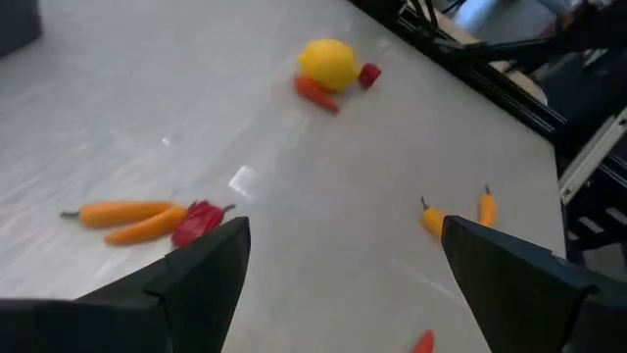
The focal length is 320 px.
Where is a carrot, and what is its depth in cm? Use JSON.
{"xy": [308, 88], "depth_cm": 33.5}
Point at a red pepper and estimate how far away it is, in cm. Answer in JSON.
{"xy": [206, 215], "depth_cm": 21.6}
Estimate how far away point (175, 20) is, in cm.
32.3
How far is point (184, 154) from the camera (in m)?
0.254
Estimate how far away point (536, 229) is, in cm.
38.1
